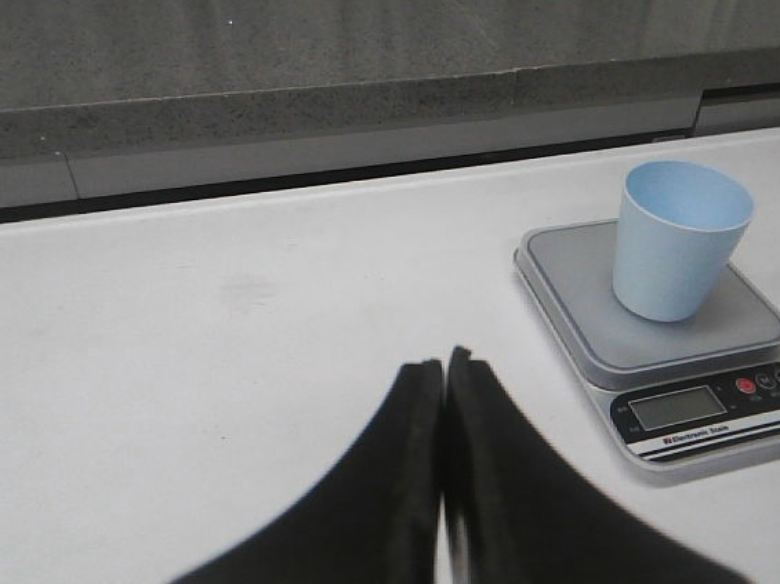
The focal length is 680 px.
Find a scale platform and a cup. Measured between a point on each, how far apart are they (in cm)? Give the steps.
Scale platform: pixel (697, 391), depth ≈ 41.2 cm
Cup: pixel (685, 214), depth ≈ 44.2 cm
Offset in the image plane ≈ 10.8 cm
Depth offset = 44.2 − 41.2 = 3.0 cm
Distance = √(offset in the image plane² + depth offset²) = √(10.8² + 3.0²) = 11.2 cm
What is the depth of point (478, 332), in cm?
47.2
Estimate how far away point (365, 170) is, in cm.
62.8
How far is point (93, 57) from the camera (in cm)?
57.2
